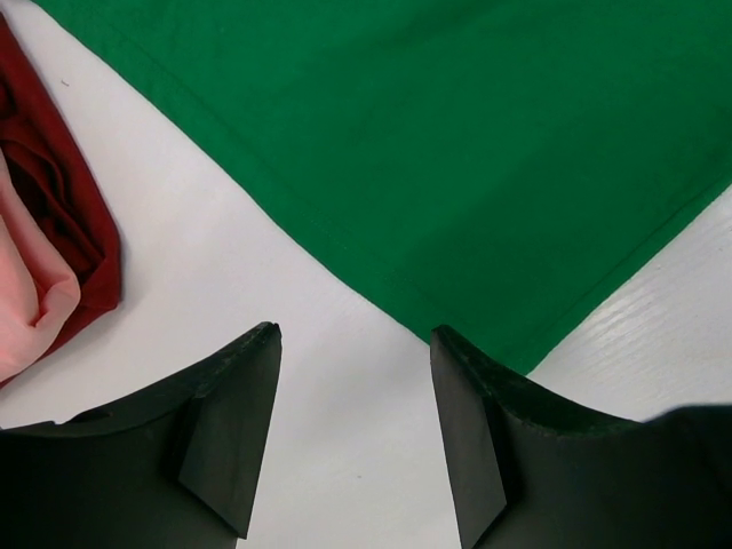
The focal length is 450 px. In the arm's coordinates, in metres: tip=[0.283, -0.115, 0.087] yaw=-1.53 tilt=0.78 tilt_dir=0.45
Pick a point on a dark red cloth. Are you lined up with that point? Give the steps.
Dark red cloth: at (54, 183)
Spot straight below the gripper: (413, 287)
Error right in the image ≈ -0.216 m
Error up in the image ≈ 0.054 m
Image right, in the arm's axes = (cos(yaw), sin(yaw)) = (cos(-1.53), sin(-1.53)) = (0.041, -0.999)
Image up, in the arm's axes = (-sin(yaw), cos(yaw)) = (0.999, 0.041)
Move = error right × image right + error up × image up = -0.216 × (0.041, -0.999) + 0.054 × (0.999, 0.041) = (0.045, 0.218) m
New position = tip + move = (0.283, -0.115) + (0.045, 0.218) = (0.328, 0.103) m
Length of the move = √(0.045² + 0.218²) = 0.223 m
Lined up (within 0.02 m)? 0.223 ≥ 0.02, so no
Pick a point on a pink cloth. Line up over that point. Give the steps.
Pink cloth: at (39, 285)
Spot straight below the gripper: (413, 287)
Error right in the image ≈ -0.201 m
Error up in the image ≈ -0.002 m
Image right, in the arm's axes = (cos(yaw), sin(yaw)) = (cos(-1.53), sin(-1.53)) = (0.041, -0.999)
Image up, in the arm's axes = (-sin(yaw), cos(yaw)) = (0.999, 0.041)
Move = error right × image right + error up × image up = -0.201 × (0.041, -0.999) + (-0.002) × (0.999, 0.041) = (-0.010, 0.201) m
New position = tip + move = (0.283, -0.115) + (-0.010, 0.201) = (0.273, 0.086) m
Length of the move = √((-0.010)² + 0.201²) = 0.201 m
Lined up already (within 0.02 m)? 0.201 ≥ 0.02, so no
